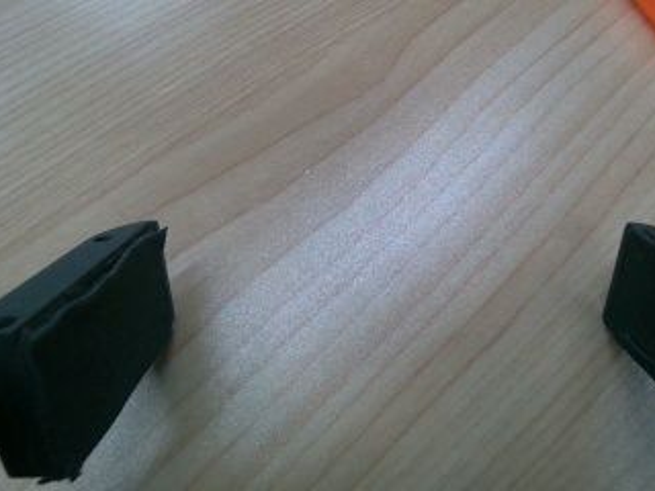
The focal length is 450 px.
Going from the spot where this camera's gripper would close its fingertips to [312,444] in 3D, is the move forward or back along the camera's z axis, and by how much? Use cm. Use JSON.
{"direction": "back", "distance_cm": 2.2}

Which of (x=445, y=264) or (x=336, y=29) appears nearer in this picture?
(x=445, y=264)

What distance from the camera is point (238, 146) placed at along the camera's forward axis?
0.381ft

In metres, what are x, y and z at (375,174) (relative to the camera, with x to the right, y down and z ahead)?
(0.012, -0.018, 0.110)

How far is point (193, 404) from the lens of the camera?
93 mm

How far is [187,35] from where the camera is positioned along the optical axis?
13.1 centimetres

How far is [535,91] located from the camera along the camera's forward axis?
117mm

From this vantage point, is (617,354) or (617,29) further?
(617,29)

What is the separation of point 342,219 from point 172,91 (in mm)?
61

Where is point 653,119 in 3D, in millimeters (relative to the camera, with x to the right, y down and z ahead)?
(87, -34, 112)

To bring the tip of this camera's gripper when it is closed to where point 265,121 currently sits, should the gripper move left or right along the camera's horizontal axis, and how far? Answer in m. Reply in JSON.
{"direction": "left", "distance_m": 0.034}

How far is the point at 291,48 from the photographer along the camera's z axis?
0.419 feet

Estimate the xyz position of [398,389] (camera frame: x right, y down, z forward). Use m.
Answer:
(0.015, 0.030, 0.091)

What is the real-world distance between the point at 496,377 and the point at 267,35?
0.110m

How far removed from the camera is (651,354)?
67 mm

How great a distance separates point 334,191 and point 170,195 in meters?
0.040

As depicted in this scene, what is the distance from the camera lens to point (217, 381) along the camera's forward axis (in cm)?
9.4

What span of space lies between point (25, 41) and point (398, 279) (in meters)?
0.126

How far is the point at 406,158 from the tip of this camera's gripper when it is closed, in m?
0.024

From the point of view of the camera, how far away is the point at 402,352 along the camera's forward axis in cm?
9.4

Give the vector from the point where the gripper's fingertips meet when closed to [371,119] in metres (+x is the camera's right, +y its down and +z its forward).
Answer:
(-0.006, -0.035, 0.006)

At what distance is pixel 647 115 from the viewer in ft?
0.369

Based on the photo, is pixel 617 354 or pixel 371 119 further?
pixel 371 119

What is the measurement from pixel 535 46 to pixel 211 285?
11.1 cm

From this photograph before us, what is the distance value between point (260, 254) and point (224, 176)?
0.023 meters
